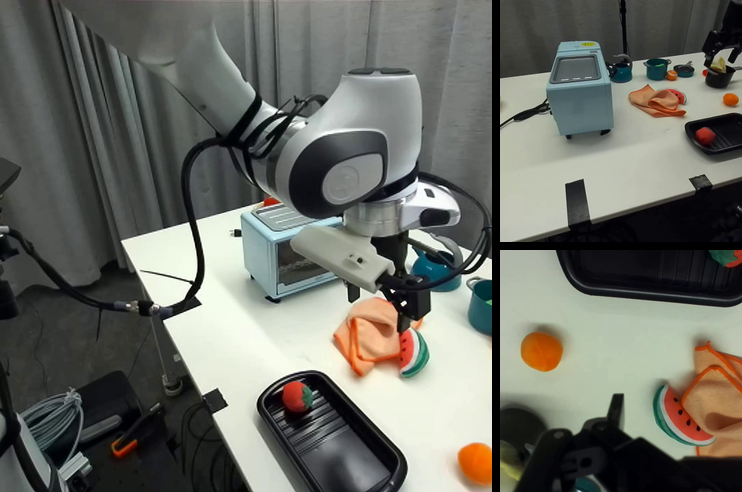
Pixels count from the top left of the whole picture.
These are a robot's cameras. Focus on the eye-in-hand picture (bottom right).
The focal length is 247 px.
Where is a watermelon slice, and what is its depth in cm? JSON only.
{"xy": [678, 418], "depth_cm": 38.6}
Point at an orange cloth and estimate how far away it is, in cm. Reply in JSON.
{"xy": [727, 397], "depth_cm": 37.8}
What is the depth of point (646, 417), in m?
0.437
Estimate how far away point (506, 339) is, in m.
0.368
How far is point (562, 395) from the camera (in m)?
0.414
